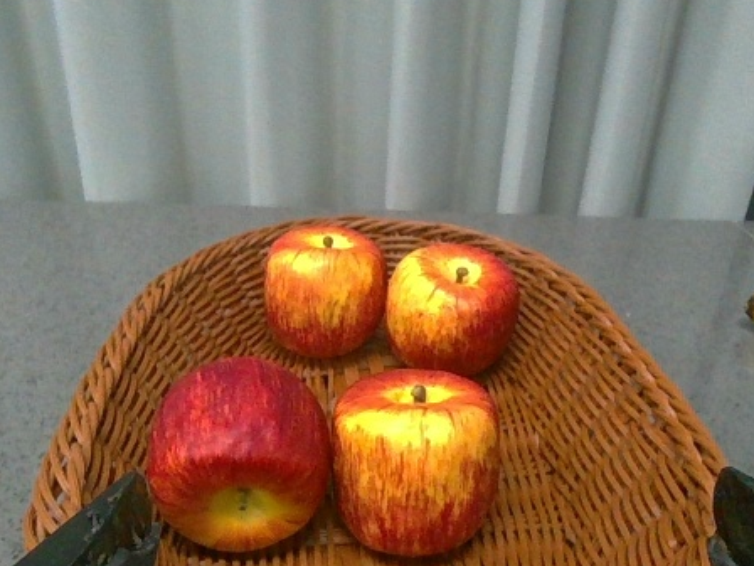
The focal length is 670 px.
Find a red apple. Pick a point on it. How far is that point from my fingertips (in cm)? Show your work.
Where the fingertips would meet: at (417, 479), depth ≈ 10.2 cm
Red apple: at (323, 285), depth ≈ 35.6 cm
Forward = object depth - fingertip depth = 35.6 - 10.2 = 25.4 cm
Right of the fingertips ≈ -2.7 cm
Down from the fingertips ≈ -4.9 cm
Straight-line distance = √(forward² + right² + down²) = √(25.4² + (-2.7)² + (-4.9)²) = 26.0 cm
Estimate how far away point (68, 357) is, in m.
0.417
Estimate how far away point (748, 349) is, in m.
0.439
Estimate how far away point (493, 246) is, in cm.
40.4
